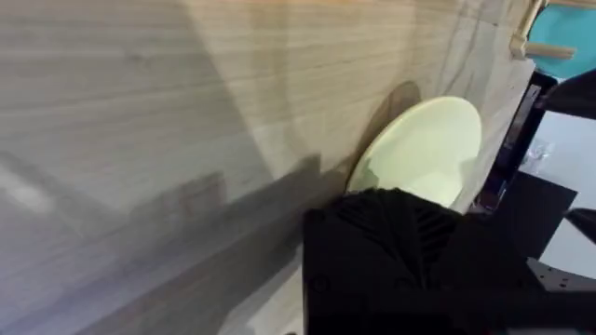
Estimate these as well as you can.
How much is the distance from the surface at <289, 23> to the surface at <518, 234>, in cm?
About 277.6 cm apart.

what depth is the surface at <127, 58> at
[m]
The surface at <127, 58> sits about 0.074 m away.

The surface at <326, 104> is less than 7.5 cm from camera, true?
No.

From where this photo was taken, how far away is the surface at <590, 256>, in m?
It's about 2.256 m away.

